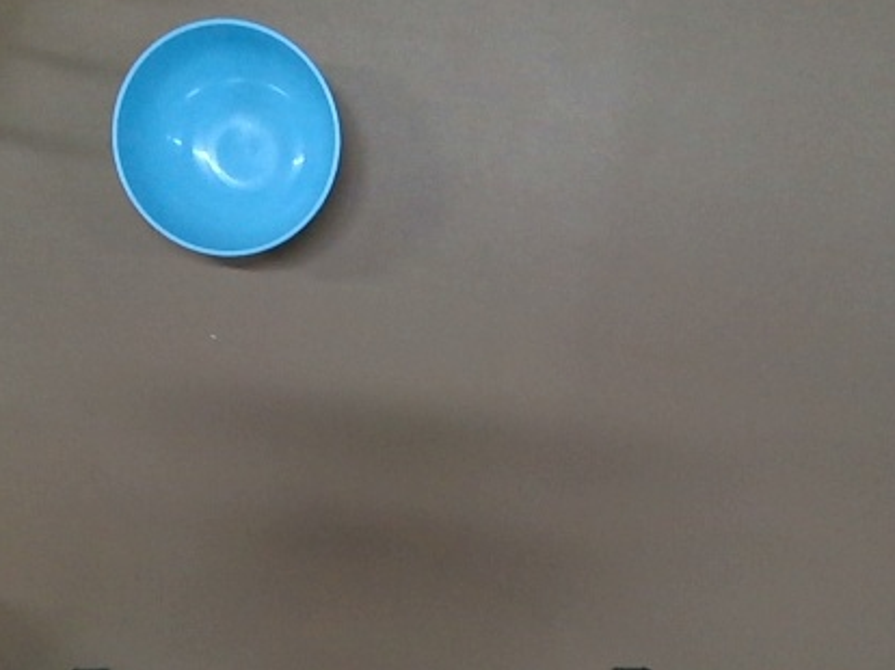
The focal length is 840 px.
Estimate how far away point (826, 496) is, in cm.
55.8
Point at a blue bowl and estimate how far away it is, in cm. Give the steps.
Position in the image: (225, 117)
Opposite edges: (226, 20), (226, 256)
Apparent size = 256 - 20 = 236 px
True size ≈ 13.6 cm
Distance = focal length * true size / apparent size = 840 * 13.6 / 236 = 48.4 cm
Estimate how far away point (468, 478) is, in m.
0.568
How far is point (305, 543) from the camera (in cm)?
58.1
